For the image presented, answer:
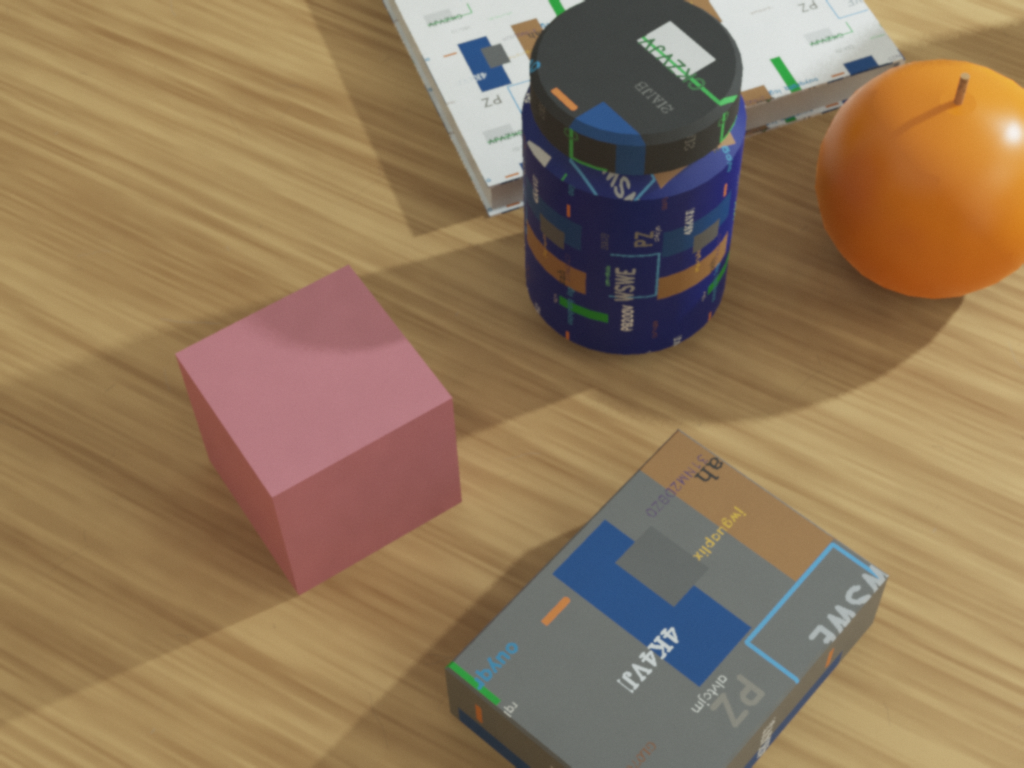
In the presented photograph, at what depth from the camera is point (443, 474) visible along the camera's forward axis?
45.9cm

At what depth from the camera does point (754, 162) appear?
545mm

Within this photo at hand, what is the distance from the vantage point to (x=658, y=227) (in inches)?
17.69

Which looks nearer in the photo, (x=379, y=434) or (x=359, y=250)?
(x=379, y=434)

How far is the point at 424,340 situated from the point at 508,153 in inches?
2.64

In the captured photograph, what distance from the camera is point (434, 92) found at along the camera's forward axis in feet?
1.85

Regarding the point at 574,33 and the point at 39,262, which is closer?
the point at 574,33

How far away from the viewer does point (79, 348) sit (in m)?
0.51

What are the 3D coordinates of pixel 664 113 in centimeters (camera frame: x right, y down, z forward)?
(3.8, -6.8, 42.9)

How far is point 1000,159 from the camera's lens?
1.525 ft

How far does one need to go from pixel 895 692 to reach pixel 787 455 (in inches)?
2.97

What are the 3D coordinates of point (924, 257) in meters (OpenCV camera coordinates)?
(0.115, -0.035, 0.474)

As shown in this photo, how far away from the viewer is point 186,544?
0.47 m

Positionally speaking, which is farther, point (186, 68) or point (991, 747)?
point (186, 68)

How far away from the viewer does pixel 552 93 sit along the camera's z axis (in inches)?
17.08

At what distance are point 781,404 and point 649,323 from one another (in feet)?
0.15

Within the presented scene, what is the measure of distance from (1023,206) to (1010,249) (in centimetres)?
1.3

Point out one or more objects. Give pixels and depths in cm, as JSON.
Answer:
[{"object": "box", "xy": [667, 627], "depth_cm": 42.2}, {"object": "block", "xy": [324, 426], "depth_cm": 42.9}]
